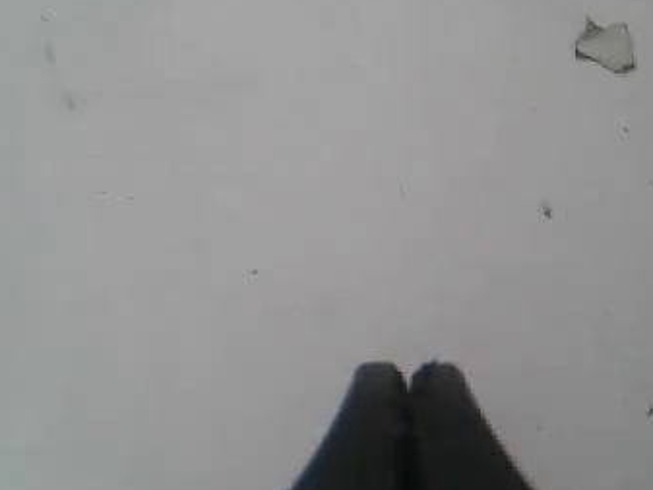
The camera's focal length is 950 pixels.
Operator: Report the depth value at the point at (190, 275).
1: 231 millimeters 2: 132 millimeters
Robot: 1
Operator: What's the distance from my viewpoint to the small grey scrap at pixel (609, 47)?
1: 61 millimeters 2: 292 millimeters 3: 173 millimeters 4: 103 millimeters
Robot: 2
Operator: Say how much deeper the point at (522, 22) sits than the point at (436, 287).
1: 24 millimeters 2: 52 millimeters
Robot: 2
